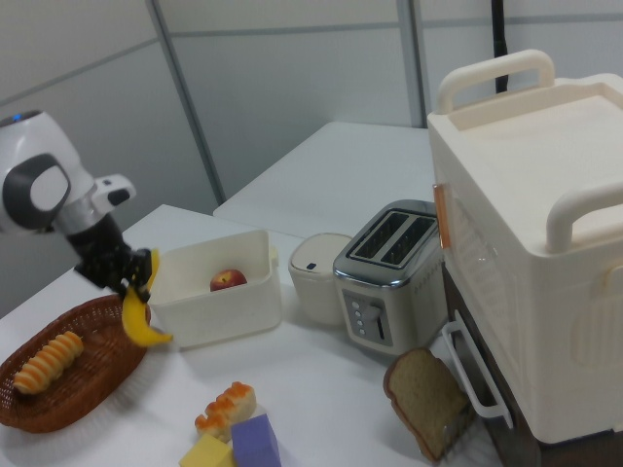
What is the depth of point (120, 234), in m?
0.937
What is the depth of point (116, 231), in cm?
92.8
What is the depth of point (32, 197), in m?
0.756
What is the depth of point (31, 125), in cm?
79.3
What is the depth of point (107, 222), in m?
0.910
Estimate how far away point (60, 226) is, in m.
0.872
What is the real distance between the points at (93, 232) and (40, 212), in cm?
13.0
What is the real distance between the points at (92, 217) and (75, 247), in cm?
6.7
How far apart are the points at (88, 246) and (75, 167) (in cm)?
12.5
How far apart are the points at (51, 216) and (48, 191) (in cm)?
3.4
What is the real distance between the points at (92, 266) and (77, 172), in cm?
17.8
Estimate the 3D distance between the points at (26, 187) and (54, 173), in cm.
5.1
